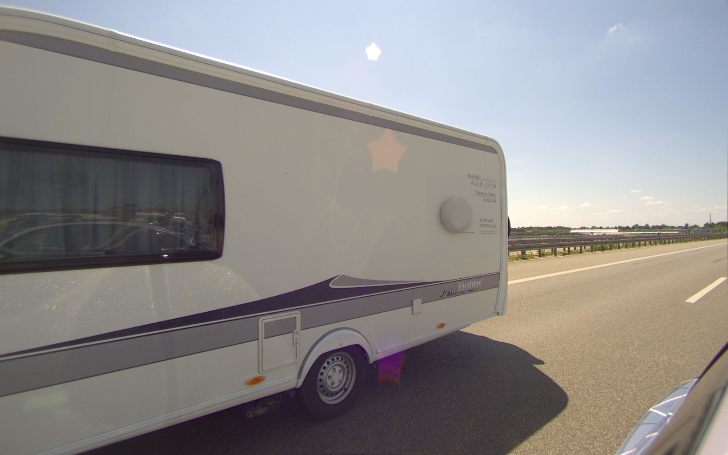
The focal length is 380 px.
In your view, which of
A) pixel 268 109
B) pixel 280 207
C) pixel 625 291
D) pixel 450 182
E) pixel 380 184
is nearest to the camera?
pixel 268 109

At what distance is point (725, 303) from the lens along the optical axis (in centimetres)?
740

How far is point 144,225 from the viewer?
210cm

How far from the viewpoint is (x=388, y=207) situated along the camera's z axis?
3.34 meters

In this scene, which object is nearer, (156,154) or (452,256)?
(156,154)

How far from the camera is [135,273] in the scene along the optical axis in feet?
6.76

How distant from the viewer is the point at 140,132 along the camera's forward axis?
2.09 meters

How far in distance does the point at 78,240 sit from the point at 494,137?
4120 mm

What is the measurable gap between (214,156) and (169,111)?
340mm

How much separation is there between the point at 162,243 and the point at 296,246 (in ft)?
3.11

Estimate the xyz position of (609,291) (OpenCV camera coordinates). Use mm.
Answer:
(5837, 1530, 8757)

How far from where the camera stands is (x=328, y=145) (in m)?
2.90

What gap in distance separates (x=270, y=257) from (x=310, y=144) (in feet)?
2.82

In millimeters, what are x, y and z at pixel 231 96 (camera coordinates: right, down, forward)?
(-820, -781, 2422)

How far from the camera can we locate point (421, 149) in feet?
12.0

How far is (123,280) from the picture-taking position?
78.9 inches

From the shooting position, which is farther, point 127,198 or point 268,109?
point 268,109

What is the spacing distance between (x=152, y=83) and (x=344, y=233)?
1.60m

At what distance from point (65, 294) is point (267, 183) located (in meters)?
1.30

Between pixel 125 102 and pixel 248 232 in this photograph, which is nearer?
pixel 125 102

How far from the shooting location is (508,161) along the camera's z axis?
4680mm

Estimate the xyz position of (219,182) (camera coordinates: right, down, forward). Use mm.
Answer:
(-921, -255, 2478)

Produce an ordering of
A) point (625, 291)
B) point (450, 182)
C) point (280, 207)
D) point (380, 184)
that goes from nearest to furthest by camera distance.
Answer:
point (280, 207), point (380, 184), point (450, 182), point (625, 291)
